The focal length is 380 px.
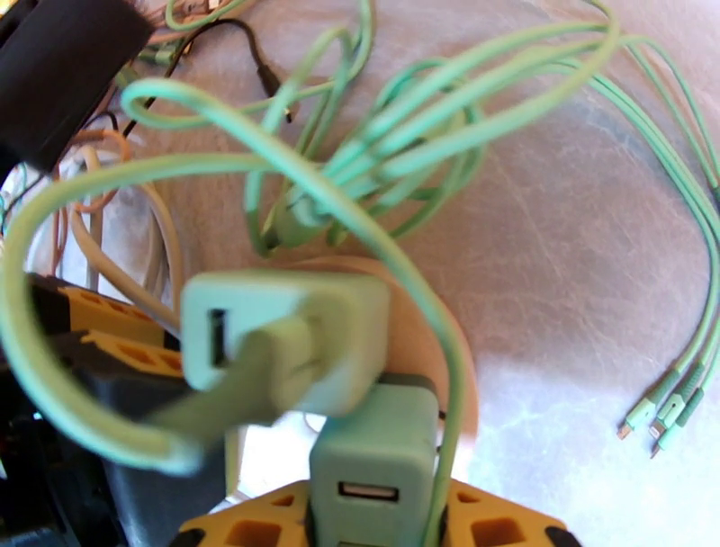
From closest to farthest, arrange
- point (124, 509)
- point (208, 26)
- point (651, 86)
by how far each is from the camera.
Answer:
1. point (124, 509)
2. point (651, 86)
3. point (208, 26)

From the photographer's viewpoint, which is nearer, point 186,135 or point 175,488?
point 175,488

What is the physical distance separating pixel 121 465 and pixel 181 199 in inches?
4.83

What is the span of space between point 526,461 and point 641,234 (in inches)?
4.11

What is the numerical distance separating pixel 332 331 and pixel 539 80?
12.4 centimetres

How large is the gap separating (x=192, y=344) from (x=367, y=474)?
44mm

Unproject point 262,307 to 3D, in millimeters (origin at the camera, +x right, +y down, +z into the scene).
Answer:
(-20, 3, 69)

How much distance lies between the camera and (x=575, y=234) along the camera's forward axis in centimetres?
12.4

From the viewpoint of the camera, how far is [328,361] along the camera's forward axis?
7.0 centimetres

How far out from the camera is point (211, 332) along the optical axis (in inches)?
2.81

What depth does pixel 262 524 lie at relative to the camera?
6.6cm

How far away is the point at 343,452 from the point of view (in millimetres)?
66

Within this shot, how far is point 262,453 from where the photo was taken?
15.8 centimetres

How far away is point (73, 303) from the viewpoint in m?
0.087

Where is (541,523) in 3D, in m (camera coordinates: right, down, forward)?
(0.035, 0.048, 0.061)

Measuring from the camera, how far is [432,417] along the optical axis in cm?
8.4

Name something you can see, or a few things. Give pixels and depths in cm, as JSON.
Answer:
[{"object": "mint-green plug", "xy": [370, 459], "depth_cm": 6.6}]

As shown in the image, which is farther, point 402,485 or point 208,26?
point 208,26
